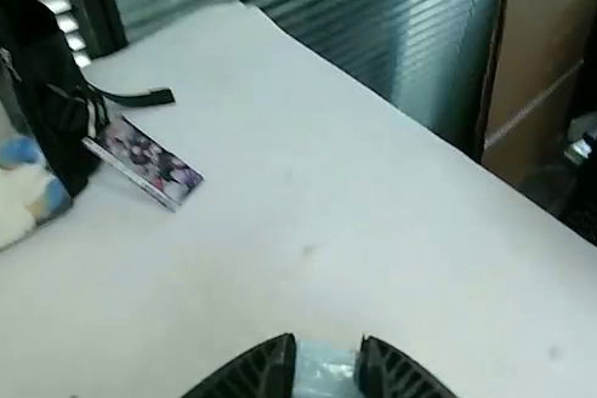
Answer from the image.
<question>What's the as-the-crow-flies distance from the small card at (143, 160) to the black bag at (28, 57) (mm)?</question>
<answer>About 124 mm.</answer>
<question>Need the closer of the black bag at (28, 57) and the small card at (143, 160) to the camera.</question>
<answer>The closer one is the black bag.</answer>
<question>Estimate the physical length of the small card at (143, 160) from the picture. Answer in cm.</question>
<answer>Maybe 9.7 cm.</answer>
